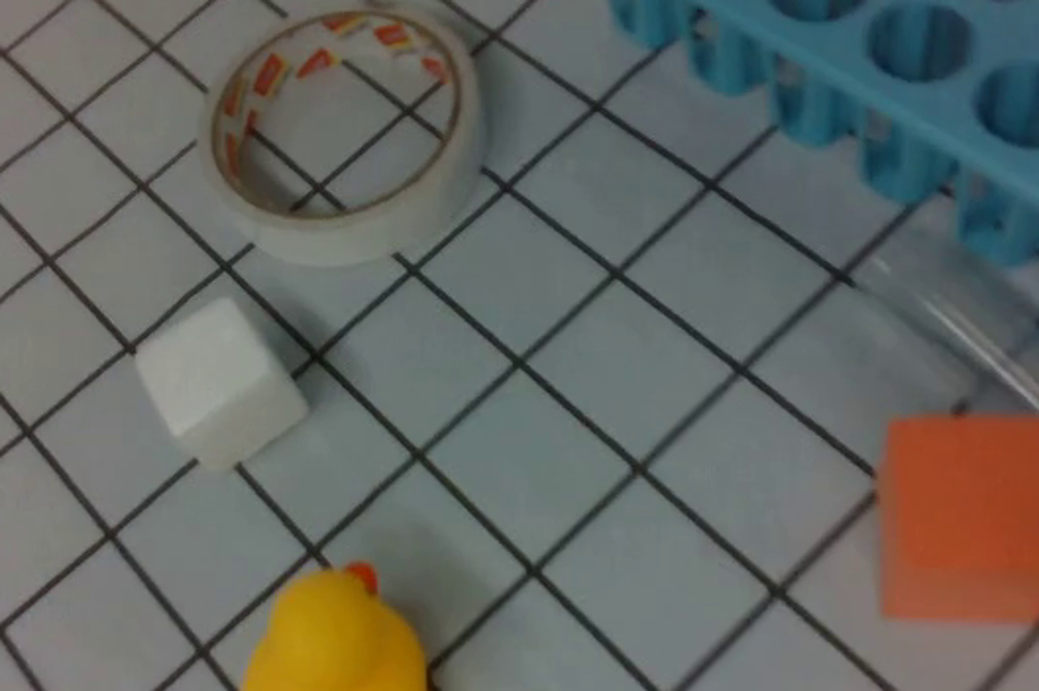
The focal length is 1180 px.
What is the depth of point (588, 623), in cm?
37.4
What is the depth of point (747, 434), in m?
0.394
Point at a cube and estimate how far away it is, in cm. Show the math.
Location: (975, 519)
Edge pixels: (977, 415), (977, 623)
Size in pixels = 623 - 415 = 208 px
Actual size ~ 6.1 cm
Depth = focal length * actual size / size in pixels = 1180 * 6.1 / 208 = 34.6 cm
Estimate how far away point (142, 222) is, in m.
0.478
